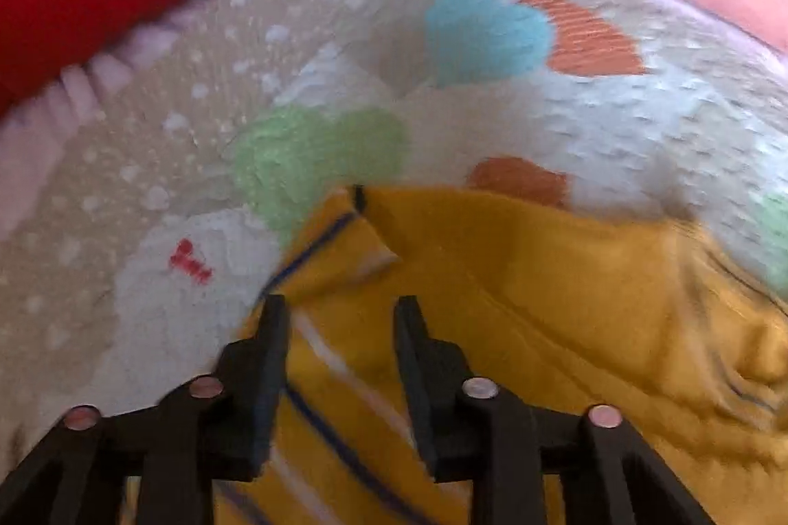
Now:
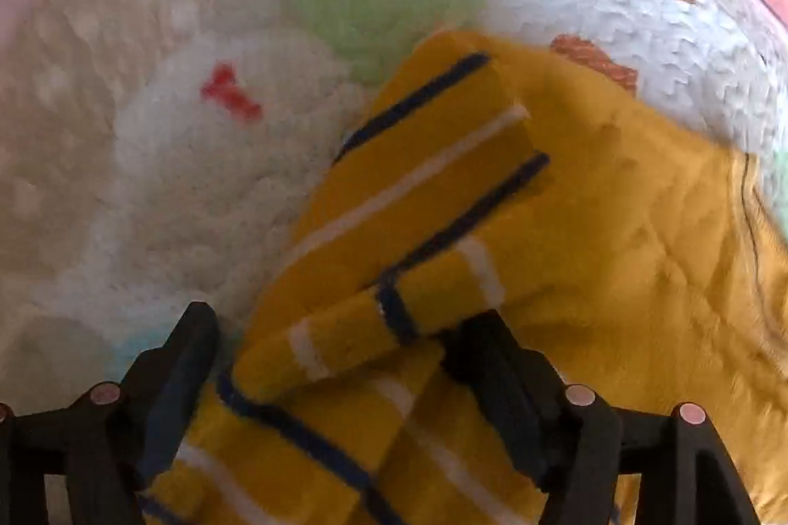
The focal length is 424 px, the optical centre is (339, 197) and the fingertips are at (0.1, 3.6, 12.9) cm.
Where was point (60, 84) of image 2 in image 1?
[74, 250]
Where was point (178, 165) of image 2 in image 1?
[155, 316]
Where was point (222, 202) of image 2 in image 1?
[184, 344]
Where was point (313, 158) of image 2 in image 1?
[248, 312]
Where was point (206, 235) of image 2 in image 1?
[174, 367]
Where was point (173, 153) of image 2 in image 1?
[151, 307]
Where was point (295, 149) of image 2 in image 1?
[235, 305]
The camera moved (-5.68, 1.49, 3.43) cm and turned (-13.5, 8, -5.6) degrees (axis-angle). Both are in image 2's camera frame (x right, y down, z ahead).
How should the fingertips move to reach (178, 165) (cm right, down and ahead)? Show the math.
In image 1: (155, 316)
Lens distortion: too large to triangulate
Depth ~ 13.3 cm
Right of the camera ~ -5.3 cm
Down from the camera ~ -1.1 cm
Offset = (right, down, depth) - fingertips = (-5.3, -1.1, 13.3) - (0.1, 3.6, 12.9) = (-5.4, -4.7, 0.4) cm
If I closed now, would that point be between the fingertips? no
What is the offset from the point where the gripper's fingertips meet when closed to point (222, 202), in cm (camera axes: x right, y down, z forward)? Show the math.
In image 1: (184, 344)
Lens distortion: too large to triangulate
Depth ~ 13.0 cm
Right of the camera = (x - centre x) * depth / focal length = (222 - 339) * 13.0 / 424 = -3.6 cm
Down from the camera = (y - centre y) * depth / focal length = (202 - 197) * 13.0 / 424 = 0.2 cm
Offset = (right, down, depth) - fingertips = (-3.6, 0.2, 13.0) - (0.1, 3.6, 12.9) = (-3.7, -3.4, 0.1) cm
If I closed now, would that point be between the fingertips? no
